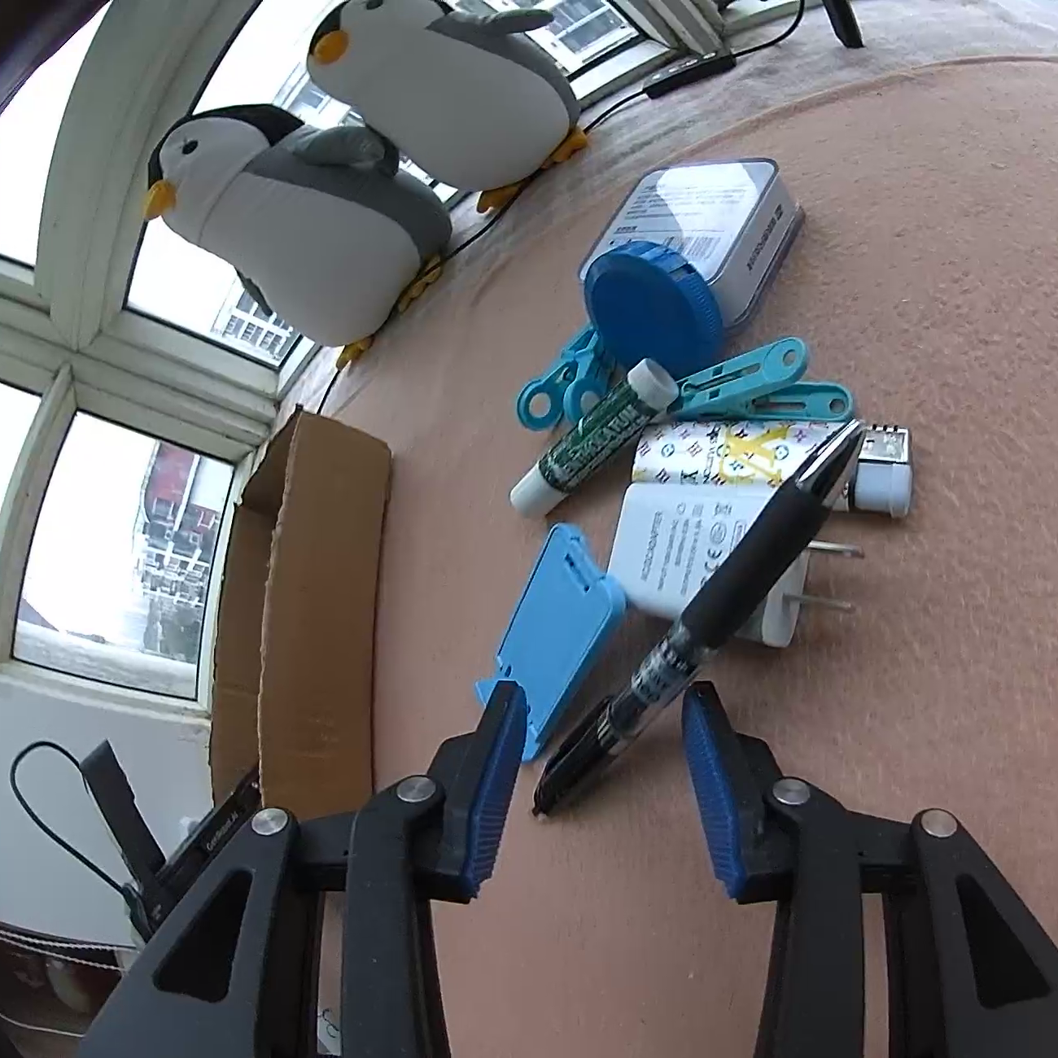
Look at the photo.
Q1. Where, left or right, would the teal clip seen at [719, 391] be in a left-right mirrored copy of the picture?
a) left b) right
A1. a)

Q2. To bring the camera into contact with one of the pen seen at [801, 504] or the teal clip seen at [719, 391], which needs more travel?
a) the teal clip b) the pen
A2. a)

Q3. Does moving the pen seen at [801, 504] to the image centre require decreasing its x-coordinate?
a) yes b) no
A3. a)

Q4. Pulled directly away from the camera, would the teal clip seen at [719, 391] lead the way ahead of the pen seen at [801, 504]?
a) yes b) no
A4. a)

